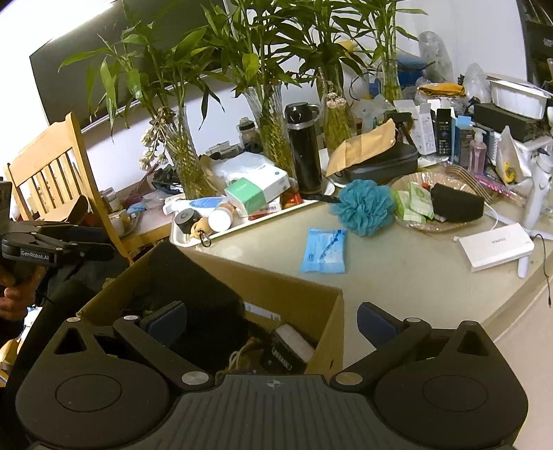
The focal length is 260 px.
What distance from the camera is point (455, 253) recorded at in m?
0.41

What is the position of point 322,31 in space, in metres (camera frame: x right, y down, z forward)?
(0.140, -0.586, 0.625)

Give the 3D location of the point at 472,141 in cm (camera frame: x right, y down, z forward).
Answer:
(55.5, -24.6, 56.0)

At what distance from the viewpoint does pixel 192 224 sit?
640mm

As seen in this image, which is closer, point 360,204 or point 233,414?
point 233,414

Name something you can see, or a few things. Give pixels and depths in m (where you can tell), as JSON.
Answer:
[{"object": "black sponge", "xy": [457, 203], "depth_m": 0.442}, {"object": "blue wipes pack", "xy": [324, 250], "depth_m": 0.484}, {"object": "wooden chair", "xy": [48, 165]}, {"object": "white flat box", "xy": [493, 248], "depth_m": 0.356}, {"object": "teal bath pouf", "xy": [366, 207], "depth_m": 0.471}, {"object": "glass plate", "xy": [433, 224]}]

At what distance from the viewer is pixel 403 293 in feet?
1.24

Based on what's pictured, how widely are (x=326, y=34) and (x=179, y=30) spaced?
25.48 inches

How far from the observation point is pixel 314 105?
54.8cm

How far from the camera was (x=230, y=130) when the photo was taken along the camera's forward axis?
1172 mm

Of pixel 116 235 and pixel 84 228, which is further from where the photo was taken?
pixel 116 235

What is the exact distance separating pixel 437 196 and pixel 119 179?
130.6cm

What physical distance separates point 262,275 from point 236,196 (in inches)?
14.39

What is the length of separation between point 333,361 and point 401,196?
439 mm

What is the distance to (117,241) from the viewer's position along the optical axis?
0.75m

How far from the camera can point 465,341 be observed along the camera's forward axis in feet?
0.22

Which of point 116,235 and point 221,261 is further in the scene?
point 116,235

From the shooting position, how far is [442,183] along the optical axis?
0.57m
